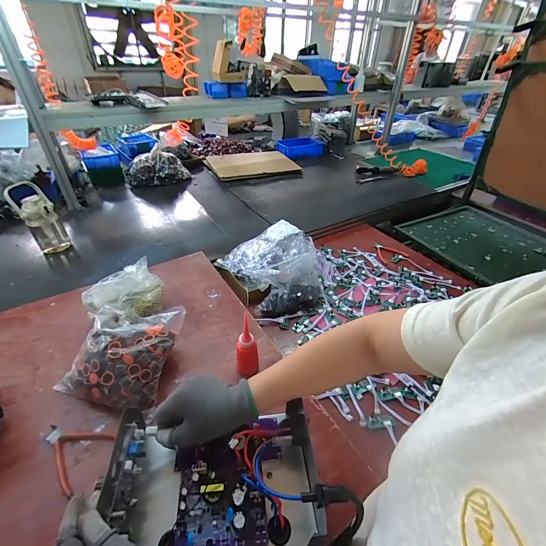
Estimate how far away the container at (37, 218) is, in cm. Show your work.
Endpoints: (16, 182), (64, 251)
True size: about 29.0 cm
Size in the image = sqrt((64 - 16)^2 + (251 - 182)^2) = 84 px
Focal length: about 290 px
Depth = focal length * true size / size in the image = 290 * 29.0 / 84 = 100.1 cm
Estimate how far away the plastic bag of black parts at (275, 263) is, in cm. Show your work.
Endpoints: (244, 288), (314, 246)
True size: about 27.9 cm
Size in the image = sqrt((314 - 244)^2 + (288 - 246)^2) = 82 px
Depth = focal length * true size / size in the image = 290 * 27.9 / 82 = 98.7 cm
